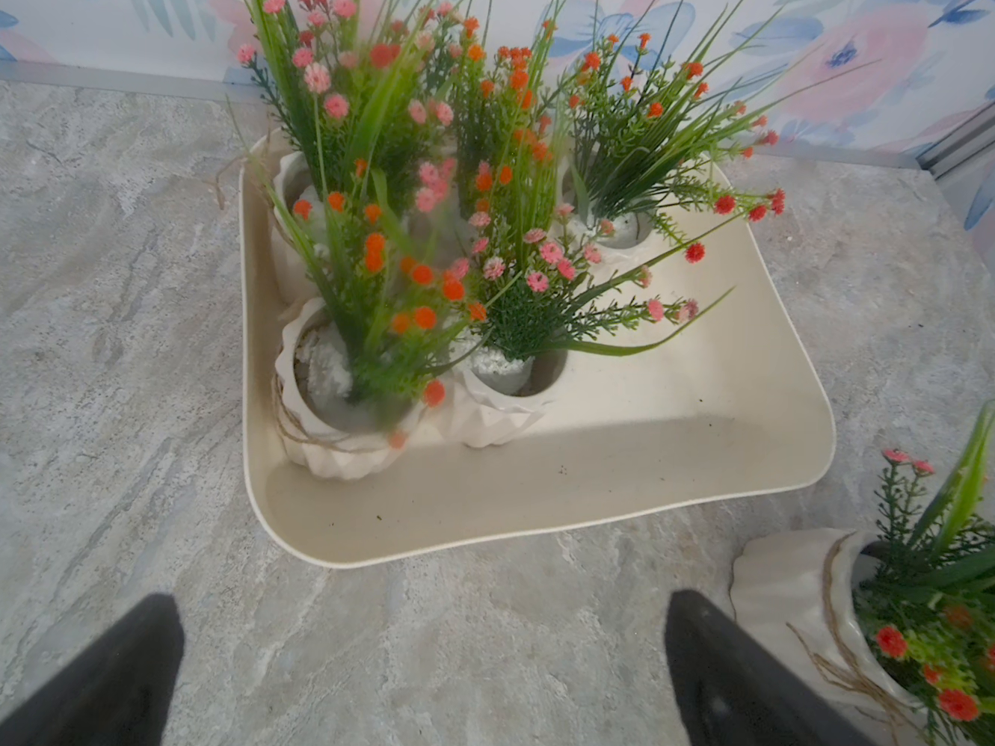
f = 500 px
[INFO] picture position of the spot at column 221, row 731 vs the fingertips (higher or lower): Lower
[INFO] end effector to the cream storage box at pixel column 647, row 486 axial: 8.2 inches
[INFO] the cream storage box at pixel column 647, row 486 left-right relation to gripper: Right
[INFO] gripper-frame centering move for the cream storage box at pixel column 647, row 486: Right by 6.3 inches, then down by 6.6 inches
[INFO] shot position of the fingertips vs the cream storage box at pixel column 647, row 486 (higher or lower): Lower
